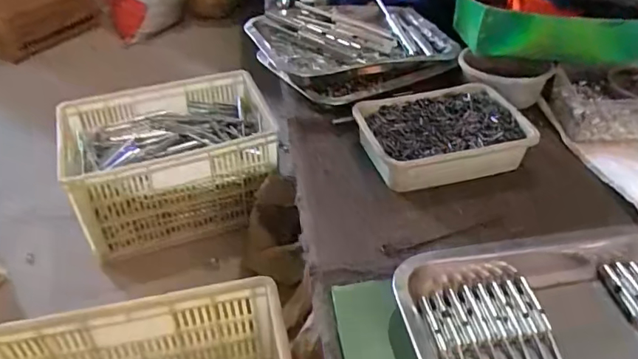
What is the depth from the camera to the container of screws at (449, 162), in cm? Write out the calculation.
Opposite edges: (364, 150), (530, 121)
Actual size parallel to the image plane ~ 19.0 cm
Apparent size = sqrt((530 - 364)**2 + (150 - 121)**2) = 169 px
Focal length ~ 530 px
Depth = focal length * actual size / apparent size = 530 * 19.0 / 169 = 59.6 cm
